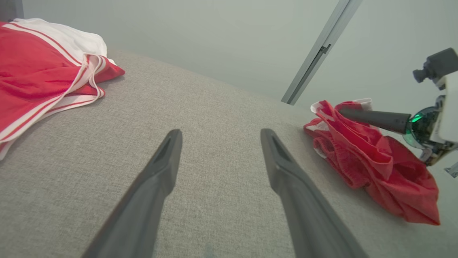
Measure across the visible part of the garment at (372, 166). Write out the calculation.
Physical span ≈ 8.2 cm
Opposite edges: (350, 186), (400, 143)
Span in pixels = √((400 − 350)² + (186 − 143)²) = 66 px
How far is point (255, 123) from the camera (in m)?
0.323
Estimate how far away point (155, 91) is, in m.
0.311
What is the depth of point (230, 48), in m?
0.685
